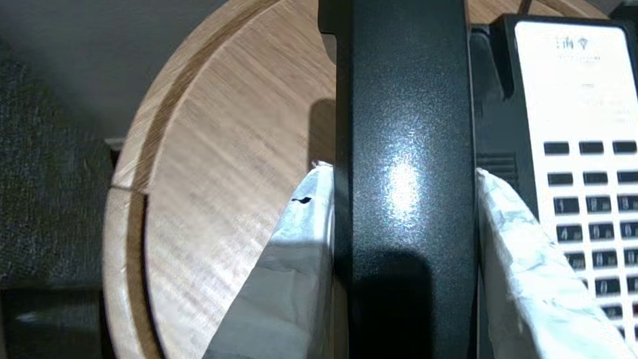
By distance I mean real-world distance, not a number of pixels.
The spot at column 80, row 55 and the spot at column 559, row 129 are 0.53 meters apart.
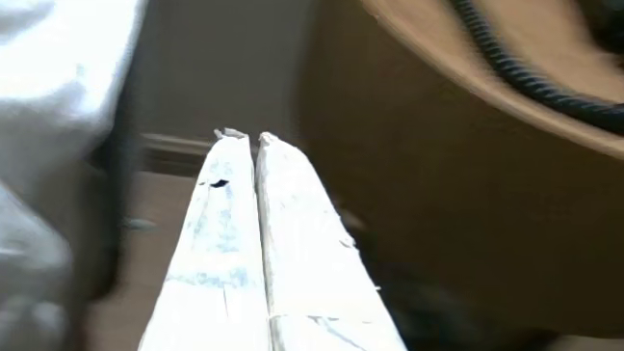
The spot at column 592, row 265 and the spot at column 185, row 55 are 0.64 meters apart.
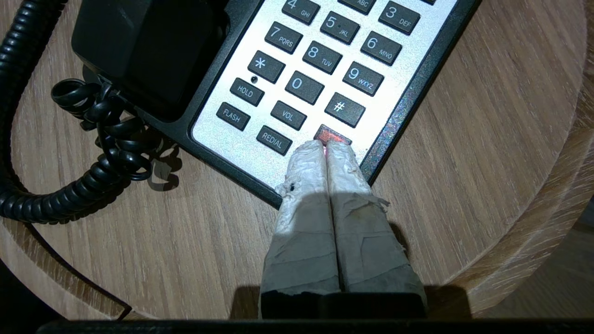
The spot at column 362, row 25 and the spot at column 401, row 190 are 0.08 meters apart.
